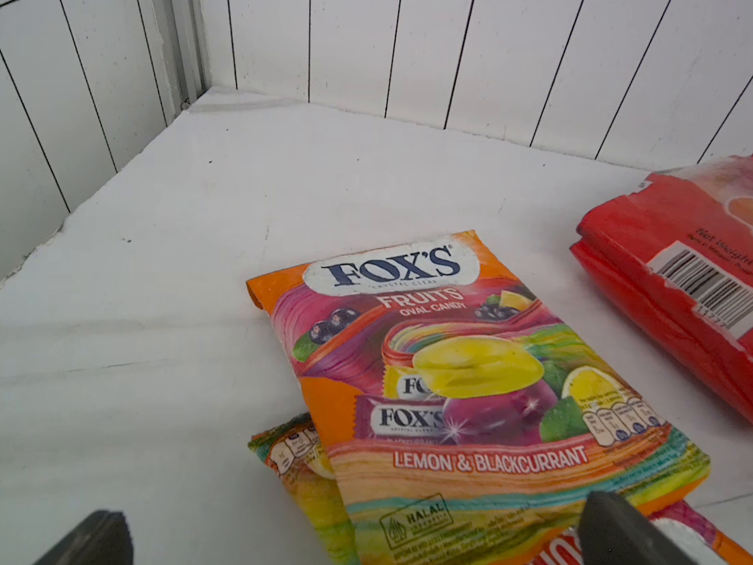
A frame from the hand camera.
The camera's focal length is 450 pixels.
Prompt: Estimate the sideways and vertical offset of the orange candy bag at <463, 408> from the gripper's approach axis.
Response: right: 5.2 cm, then down: 3.4 cm

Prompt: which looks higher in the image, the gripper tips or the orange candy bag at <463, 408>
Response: the orange candy bag at <463, 408>

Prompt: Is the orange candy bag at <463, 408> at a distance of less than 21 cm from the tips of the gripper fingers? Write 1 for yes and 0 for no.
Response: 1

